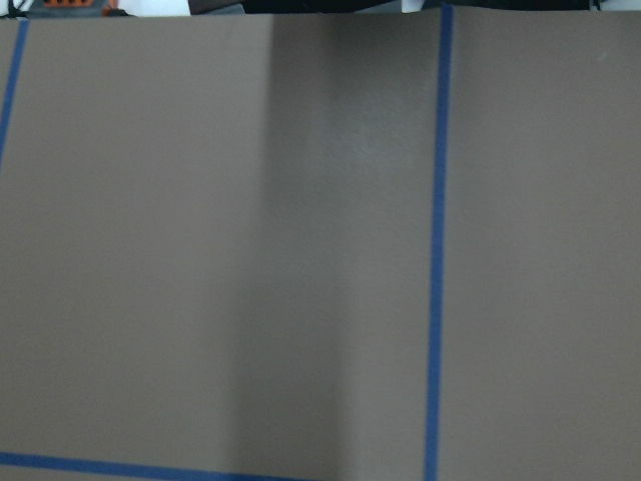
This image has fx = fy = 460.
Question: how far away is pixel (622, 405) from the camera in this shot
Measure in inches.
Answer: 13.6 inches

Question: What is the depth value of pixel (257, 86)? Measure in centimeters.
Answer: 41.3 centimeters

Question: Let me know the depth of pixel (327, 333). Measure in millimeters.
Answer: 371 millimeters

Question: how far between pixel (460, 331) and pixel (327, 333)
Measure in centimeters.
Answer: 10.5 centimeters

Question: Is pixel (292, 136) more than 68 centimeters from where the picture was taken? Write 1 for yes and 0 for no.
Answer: 0

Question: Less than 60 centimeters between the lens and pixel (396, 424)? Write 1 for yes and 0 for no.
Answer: 1

